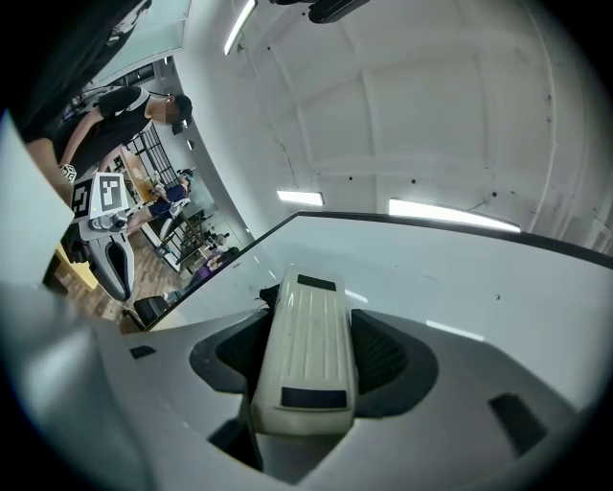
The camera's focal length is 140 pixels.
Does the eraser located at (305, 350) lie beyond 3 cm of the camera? Yes.
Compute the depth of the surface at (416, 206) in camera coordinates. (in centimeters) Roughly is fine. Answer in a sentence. Seen from the camera, the surface at (416, 206) lies at a depth of 113 cm.
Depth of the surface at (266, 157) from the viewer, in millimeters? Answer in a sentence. The surface at (266, 157) lies at roughly 3547 mm from the camera.
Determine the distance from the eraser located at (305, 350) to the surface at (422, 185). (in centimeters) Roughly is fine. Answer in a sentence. Going straight from the eraser located at (305, 350) to the surface at (422, 185) covers 241 cm.
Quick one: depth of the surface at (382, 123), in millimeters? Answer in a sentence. The surface at (382, 123) sits 1573 mm from the camera.
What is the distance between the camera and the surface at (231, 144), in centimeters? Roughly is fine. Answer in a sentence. The surface at (231, 144) appears at a camera distance of 304 cm.
